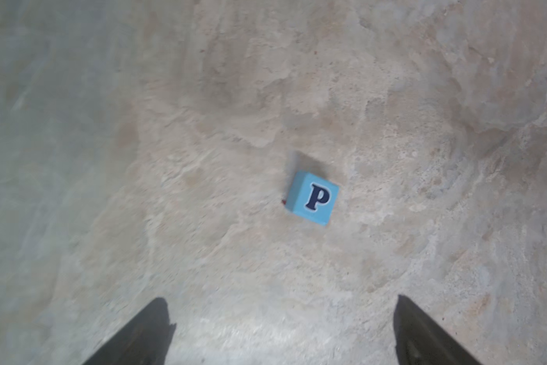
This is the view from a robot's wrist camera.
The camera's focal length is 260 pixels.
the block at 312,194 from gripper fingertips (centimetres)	9.1
